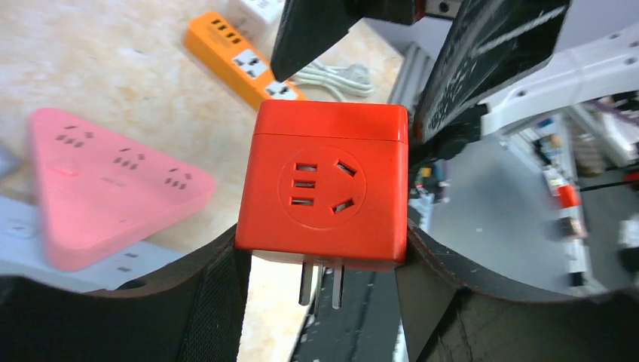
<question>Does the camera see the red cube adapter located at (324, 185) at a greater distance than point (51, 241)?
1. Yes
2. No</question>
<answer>2.</answer>
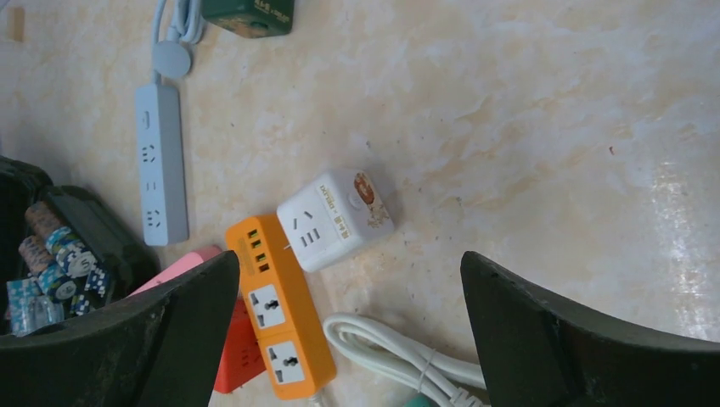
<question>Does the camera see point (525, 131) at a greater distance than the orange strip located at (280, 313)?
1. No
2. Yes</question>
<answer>1.</answer>
